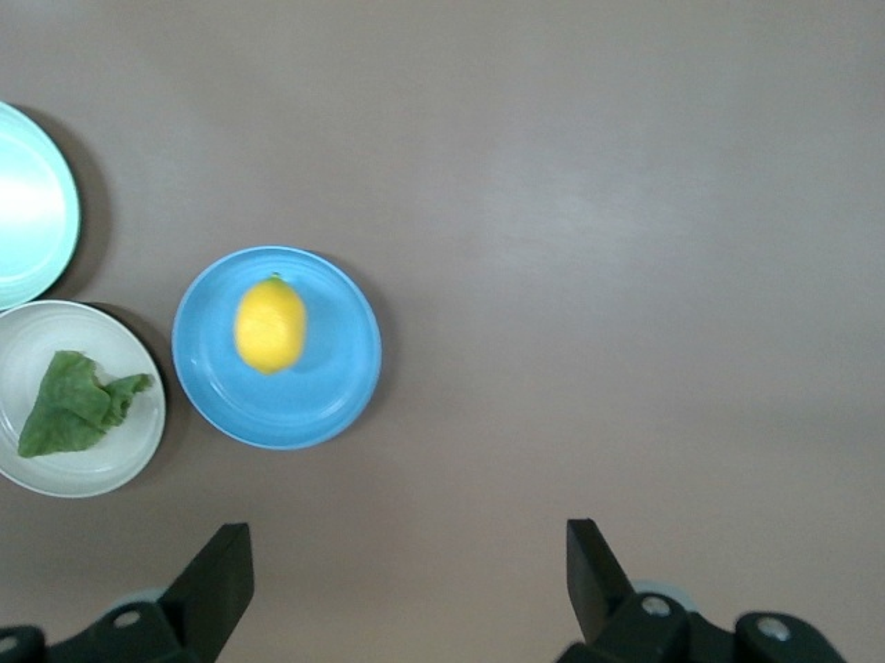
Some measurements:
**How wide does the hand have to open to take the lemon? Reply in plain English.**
The lemon: about 6.1 centimeters.

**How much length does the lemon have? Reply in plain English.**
It's about 8.7 centimeters long.

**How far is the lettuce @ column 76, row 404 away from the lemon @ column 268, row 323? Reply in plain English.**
~23.3 centimeters

